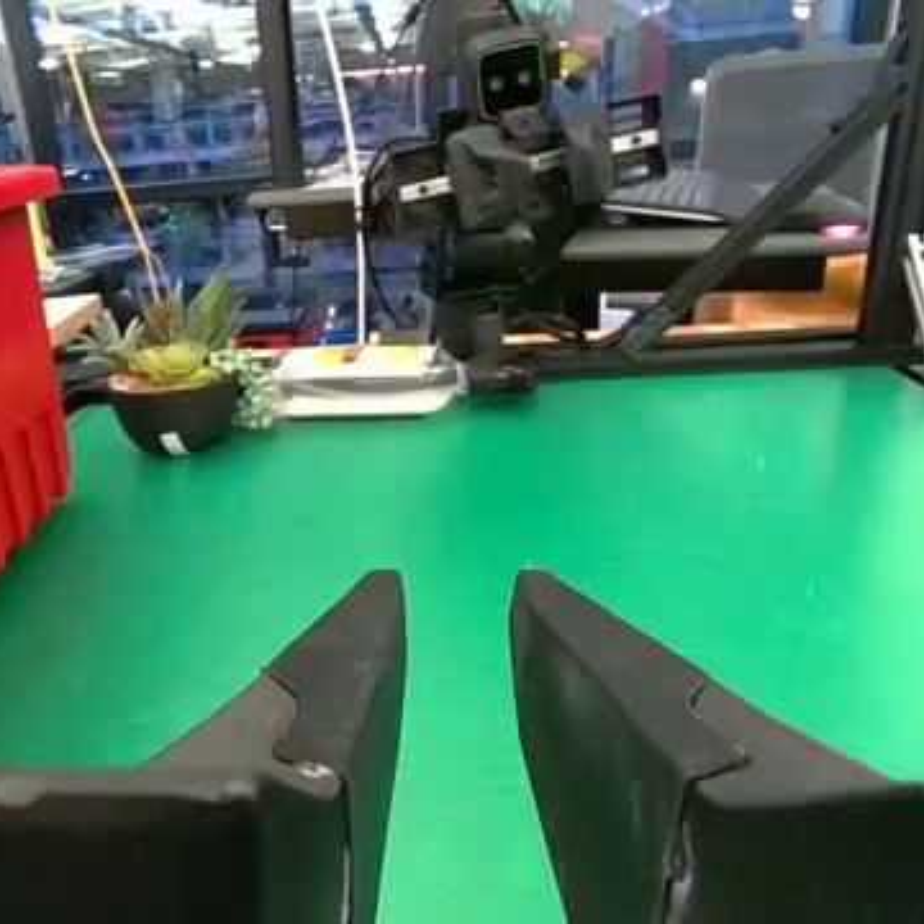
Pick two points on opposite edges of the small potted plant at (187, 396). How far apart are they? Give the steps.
True size ≈ 12.3 cm
Endpoints: (151, 304), (207, 447)
Apparent size = √((207 - 151)² + (447 - 304)²) = 154 px
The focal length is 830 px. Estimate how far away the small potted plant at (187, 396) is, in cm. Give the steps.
Distance from the camera = focal length × true size / apparent size = 830 × 12.3 / 154 = 66.3 cm
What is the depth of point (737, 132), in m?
1.754
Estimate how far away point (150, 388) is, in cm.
61.8
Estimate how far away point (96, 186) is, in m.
3.389
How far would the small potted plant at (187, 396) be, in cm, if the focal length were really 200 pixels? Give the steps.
Distance from the camera = focal length × true size / apparent size = 200 × 12.3 / 154 = 16.0 cm
